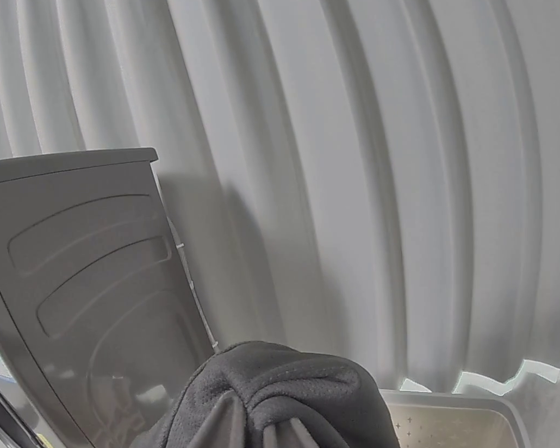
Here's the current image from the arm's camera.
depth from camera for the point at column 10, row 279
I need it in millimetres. 220 millimetres
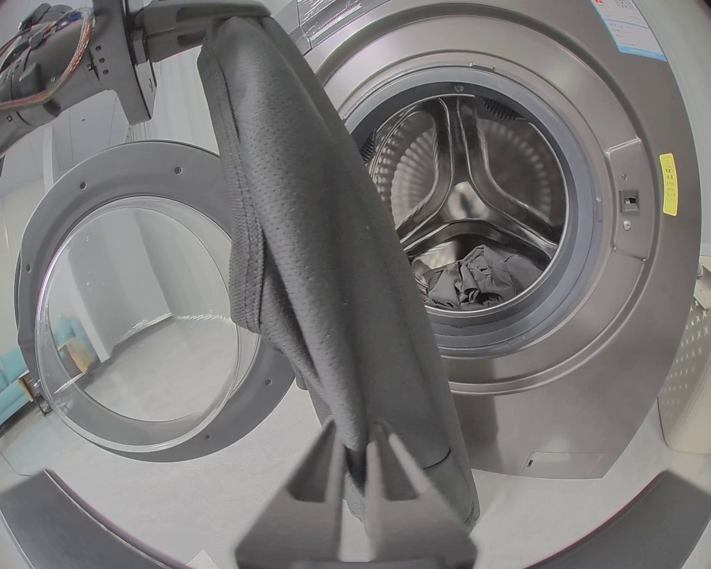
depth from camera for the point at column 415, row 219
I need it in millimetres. 529 millimetres
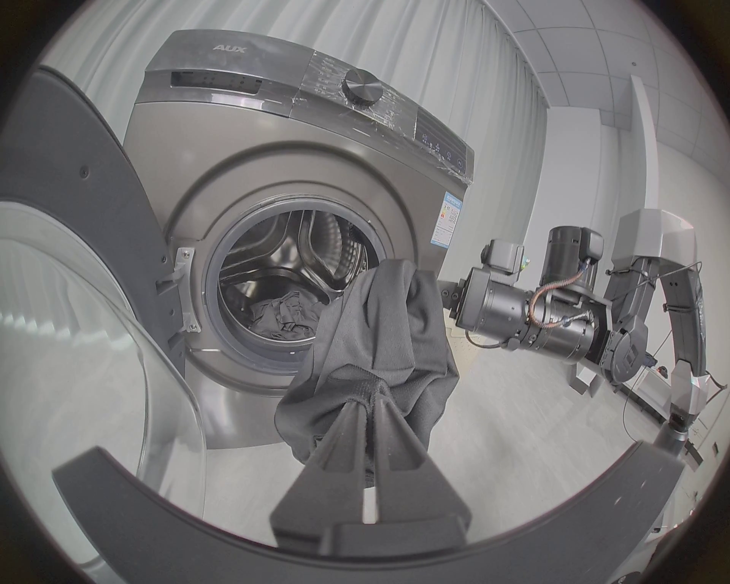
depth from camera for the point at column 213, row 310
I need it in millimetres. 250 millimetres
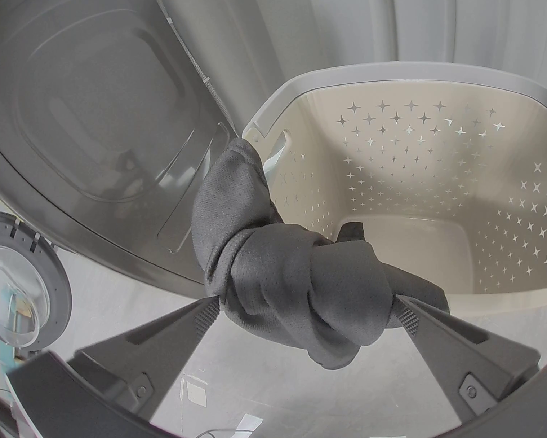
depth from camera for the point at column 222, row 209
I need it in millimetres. 131 millimetres
